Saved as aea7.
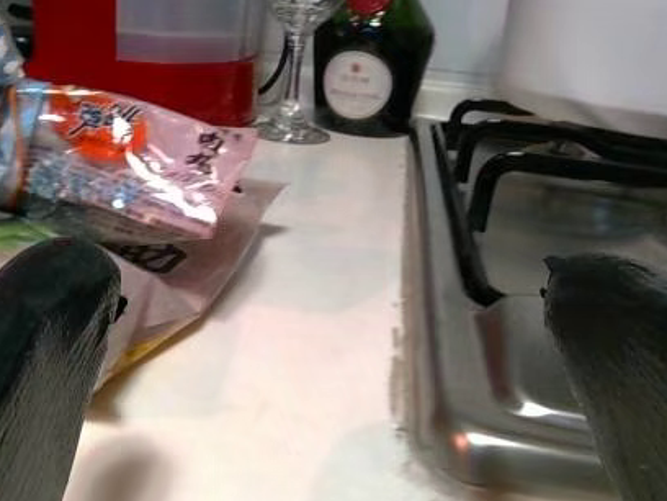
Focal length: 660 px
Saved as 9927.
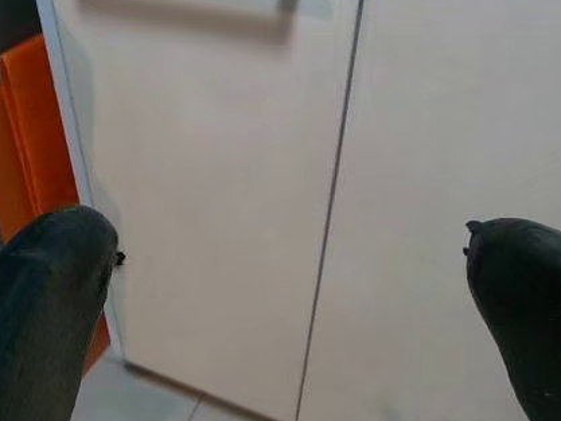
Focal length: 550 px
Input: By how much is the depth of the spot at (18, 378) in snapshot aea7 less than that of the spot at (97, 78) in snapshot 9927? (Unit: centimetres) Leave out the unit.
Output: 44.7
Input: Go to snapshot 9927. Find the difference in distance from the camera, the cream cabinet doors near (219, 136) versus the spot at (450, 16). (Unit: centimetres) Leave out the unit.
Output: 12.8
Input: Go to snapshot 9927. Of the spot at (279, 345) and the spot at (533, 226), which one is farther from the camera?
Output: spot at (279, 345)
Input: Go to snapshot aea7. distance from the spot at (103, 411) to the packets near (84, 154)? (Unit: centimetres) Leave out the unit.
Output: 7.2
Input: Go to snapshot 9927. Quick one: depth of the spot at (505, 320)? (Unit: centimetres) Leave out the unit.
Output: 9.4
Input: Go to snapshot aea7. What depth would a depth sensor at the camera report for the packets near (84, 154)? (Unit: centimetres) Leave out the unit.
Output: 18.5
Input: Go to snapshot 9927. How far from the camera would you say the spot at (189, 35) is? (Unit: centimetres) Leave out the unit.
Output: 45.1
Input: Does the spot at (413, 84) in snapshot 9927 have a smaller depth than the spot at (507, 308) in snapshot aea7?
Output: no
